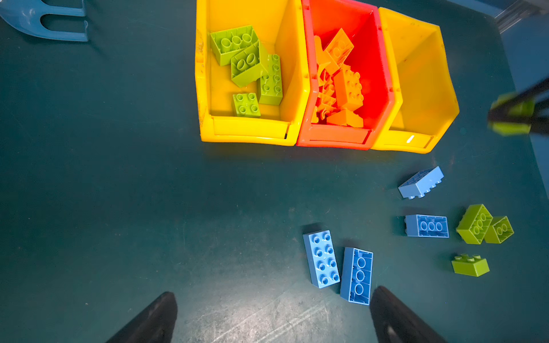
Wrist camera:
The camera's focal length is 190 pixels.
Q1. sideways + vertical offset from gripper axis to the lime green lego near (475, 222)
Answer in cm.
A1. Aligning the claw with the lime green lego near (475, 222) in the gripper frame takes 35.9 cm to the right and 11.7 cm down.

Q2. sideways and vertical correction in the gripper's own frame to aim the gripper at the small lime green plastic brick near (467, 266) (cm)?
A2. The gripper should go 31.9 cm to the right and 16.0 cm down.

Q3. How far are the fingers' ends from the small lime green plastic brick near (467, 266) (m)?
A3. It measures 0.389 m.

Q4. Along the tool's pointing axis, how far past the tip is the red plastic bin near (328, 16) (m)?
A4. Still 0.267 m.

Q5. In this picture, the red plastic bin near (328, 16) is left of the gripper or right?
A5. Right for the red plastic bin near (328, 16).

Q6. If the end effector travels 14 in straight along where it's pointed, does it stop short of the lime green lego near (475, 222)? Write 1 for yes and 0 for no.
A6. 0

